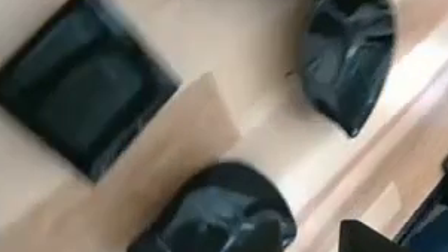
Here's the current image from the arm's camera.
Q: Measure the rounded plate at (209, 224) to the square plate at (81, 82), straight line. Roughly is fine.
A: Around 94 millimetres.
Q: Which object has the greater depth, the square plate at (81, 82) or the rounded plate at (209, 224)?
A: I think the rounded plate.
Q: Grasp planning: width of the square plate at (81, 82)? Roughly is fine.
A: Somewhere near 60 millimetres.
